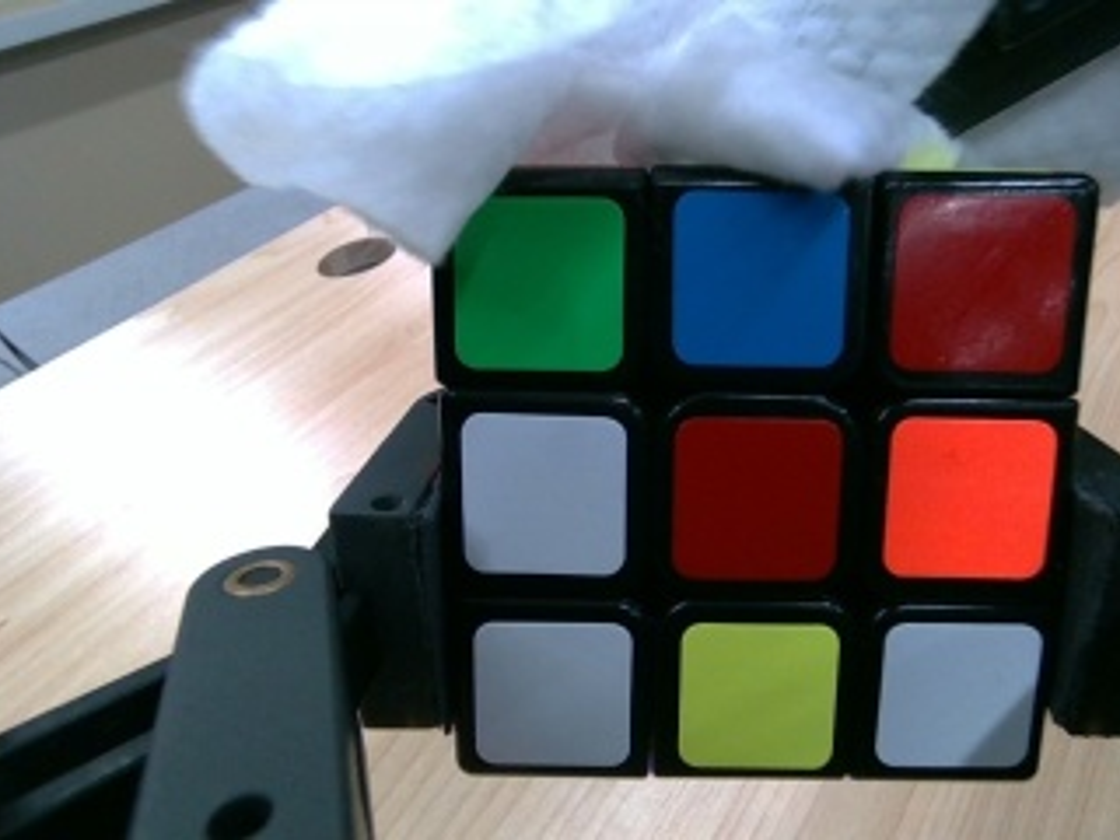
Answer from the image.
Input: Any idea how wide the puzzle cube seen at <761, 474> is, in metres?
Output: 0.063 metres
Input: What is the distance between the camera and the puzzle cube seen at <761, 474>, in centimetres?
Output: 7.7 centimetres
